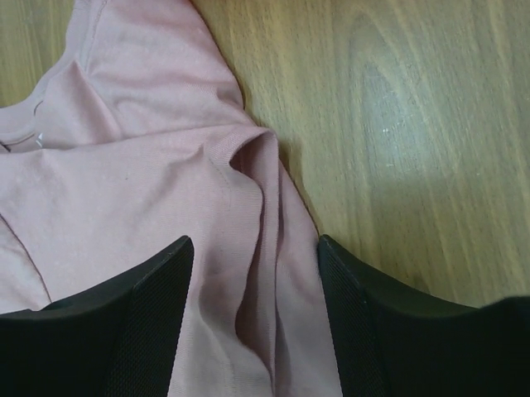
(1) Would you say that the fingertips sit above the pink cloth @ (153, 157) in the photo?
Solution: No.
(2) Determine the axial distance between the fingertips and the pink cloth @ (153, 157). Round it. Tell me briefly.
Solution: The along-axis distance from the fingertips to the pink cloth @ (153, 157) works out to 5 centimeters.
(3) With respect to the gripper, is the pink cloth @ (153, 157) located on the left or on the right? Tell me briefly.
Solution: Aligning the TCP with the pink cloth @ (153, 157) requires a shift to the left.
